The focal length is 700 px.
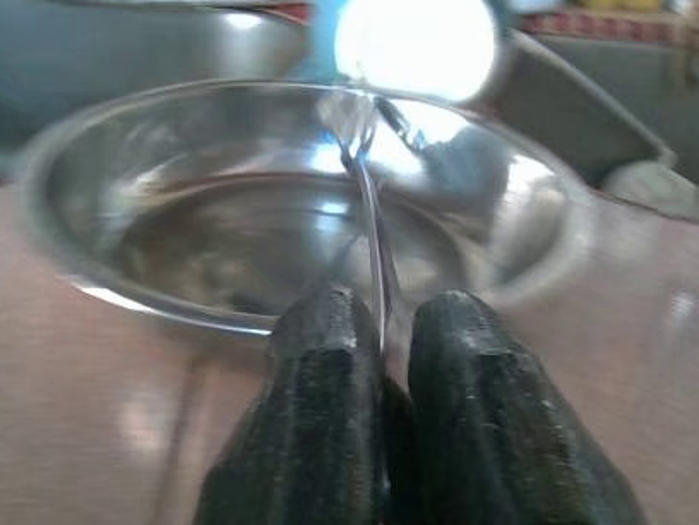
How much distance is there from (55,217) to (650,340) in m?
0.152

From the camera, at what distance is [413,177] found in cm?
22.7

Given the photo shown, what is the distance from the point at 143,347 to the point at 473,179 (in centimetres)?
10.8

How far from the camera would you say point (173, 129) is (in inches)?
8.53

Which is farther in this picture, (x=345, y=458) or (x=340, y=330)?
(x=340, y=330)

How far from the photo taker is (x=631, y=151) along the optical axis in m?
0.559

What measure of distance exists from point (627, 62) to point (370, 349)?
20.54 inches

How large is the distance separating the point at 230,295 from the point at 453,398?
0.123 metres

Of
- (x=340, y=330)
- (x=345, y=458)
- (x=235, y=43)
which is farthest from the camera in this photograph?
(x=235, y=43)

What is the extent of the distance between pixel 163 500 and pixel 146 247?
0.270 ft

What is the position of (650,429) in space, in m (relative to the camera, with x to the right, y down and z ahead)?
(0.067, 0.037, 0.154)

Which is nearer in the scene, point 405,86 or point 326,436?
point 326,436

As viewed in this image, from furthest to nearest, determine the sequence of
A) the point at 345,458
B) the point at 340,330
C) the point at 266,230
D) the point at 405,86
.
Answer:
the point at 405,86 > the point at 266,230 > the point at 340,330 > the point at 345,458

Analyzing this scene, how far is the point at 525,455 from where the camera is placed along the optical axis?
65mm

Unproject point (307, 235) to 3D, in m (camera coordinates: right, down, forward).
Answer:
(-0.013, -0.008, 0.215)

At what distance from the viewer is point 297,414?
0.222 feet

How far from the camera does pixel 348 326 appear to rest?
8.6 centimetres

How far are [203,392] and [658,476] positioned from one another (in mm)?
98

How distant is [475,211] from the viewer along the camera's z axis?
20.6 cm

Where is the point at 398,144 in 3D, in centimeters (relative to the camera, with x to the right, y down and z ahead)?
(1.6, -3.9, 23.3)

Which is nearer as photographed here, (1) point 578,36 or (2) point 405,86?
(2) point 405,86

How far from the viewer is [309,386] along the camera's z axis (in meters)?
0.071

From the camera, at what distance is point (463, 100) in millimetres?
265
